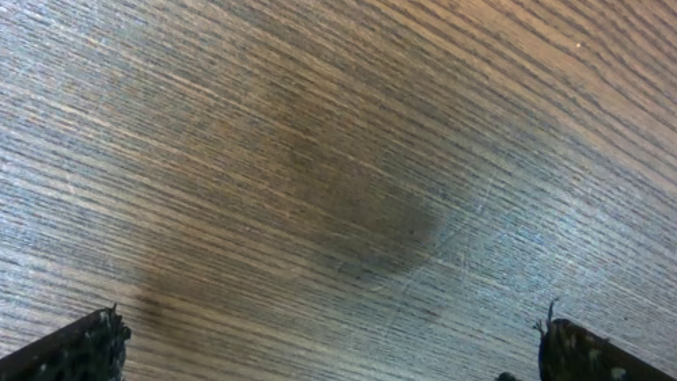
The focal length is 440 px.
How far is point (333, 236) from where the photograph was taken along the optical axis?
0.111 meters

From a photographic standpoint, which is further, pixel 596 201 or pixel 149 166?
pixel 596 201

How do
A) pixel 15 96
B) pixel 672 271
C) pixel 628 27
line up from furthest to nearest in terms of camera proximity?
pixel 672 271, pixel 628 27, pixel 15 96

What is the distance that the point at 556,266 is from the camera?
12.7 centimetres

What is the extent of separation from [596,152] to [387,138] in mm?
60

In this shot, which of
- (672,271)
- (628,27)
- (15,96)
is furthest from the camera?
(672,271)

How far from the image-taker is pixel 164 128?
9.6 cm

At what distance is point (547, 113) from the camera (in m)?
0.113

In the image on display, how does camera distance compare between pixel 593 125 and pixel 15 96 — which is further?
pixel 593 125

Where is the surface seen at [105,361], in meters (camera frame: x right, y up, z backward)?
(-0.048, -0.035, -0.090)

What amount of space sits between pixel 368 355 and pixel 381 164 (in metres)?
0.055

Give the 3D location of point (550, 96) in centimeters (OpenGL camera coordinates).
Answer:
(5.4, 2.4, -11.2)

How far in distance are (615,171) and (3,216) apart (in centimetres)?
15.3

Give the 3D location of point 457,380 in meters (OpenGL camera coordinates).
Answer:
(0.036, -0.057, -0.132)

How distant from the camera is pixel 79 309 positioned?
0.340ft

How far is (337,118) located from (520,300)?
76 mm

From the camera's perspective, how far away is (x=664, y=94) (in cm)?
11.8

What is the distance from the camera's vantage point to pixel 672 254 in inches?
5.29

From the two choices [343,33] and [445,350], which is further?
[445,350]

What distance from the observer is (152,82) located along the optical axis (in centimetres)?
9.3

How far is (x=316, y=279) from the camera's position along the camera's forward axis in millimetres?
113

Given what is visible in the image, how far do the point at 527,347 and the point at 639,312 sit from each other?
0.130 ft

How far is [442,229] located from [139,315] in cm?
7.9
